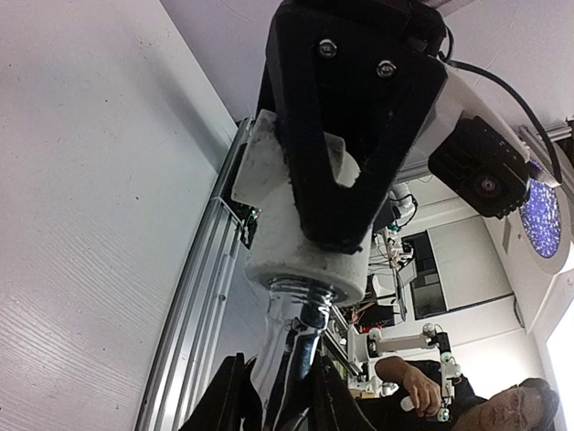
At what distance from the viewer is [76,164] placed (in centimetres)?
30.4

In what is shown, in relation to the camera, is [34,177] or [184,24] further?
[184,24]

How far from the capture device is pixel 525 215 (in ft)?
9.658

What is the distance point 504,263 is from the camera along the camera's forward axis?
448.8 centimetres

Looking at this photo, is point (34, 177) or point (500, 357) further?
point (500, 357)

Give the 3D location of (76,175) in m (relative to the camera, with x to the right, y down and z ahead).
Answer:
(-0.244, -0.046, 0.303)

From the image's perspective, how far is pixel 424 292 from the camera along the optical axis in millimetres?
5203

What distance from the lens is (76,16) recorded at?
31.3cm

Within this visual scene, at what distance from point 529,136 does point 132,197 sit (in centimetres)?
92.1

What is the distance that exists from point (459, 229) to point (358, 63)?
21.369 feet

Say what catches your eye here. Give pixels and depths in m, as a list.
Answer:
- chrome faucet [292, 333]: 0.082 m

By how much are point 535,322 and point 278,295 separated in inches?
206.77

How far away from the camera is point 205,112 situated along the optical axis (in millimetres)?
610

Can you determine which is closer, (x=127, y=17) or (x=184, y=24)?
(x=127, y=17)

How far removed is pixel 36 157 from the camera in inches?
9.95

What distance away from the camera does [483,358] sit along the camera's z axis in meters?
3.856

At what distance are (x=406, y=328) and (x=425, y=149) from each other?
555.1 cm

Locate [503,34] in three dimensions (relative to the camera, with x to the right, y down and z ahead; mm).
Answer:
(507, -416, 518)
